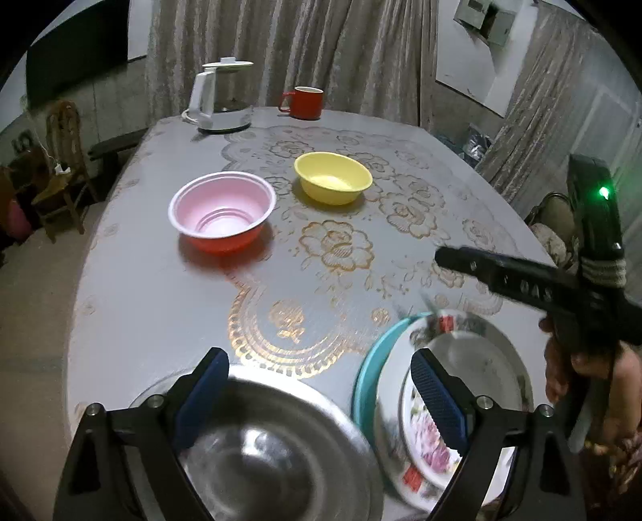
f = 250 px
Question: Find the distance between the spot at pixel (x=374, y=158) and the camera. (Unit: centimetres) Roughly is fine. Use a full sentence.
Answer: The spot at pixel (x=374, y=158) is at a depth of 49 cm.

Question: How far away does the yellow bowl @ (x=332, y=176) sit from the point where this was shot in centimetres? Roughly is fine. Use a full sentence.
Answer: The estimated depth of the yellow bowl @ (x=332, y=176) from the camera is 38 cm.

Question: How much greater is the camera distance to the red mug @ (x=304, y=102) than to the spot at pixel (x=242, y=216) in centimetres? Roughly is fine. Use a full sentence.
Answer: Relative to the spot at pixel (x=242, y=216), the red mug @ (x=304, y=102) is further back by 23 cm.

Question: Could you tell me how far apart the spot at pixel (x=264, y=247) and the steel plate @ (x=498, y=353) really are in centimetres? Roughly is fine. Use a full sentence.
Answer: As the crow flies, the spot at pixel (x=264, y=247) to the steel plate @ (x=498, y=353) is 29 cm.

Question: I'd like the distance from the camera to the table @ (x=160, y=289). (Unit: centimetres) Roughly is fine. Use a full sentence.
Answer: From the lens, the table @ (x=160, y=289) is about 22 cm away.

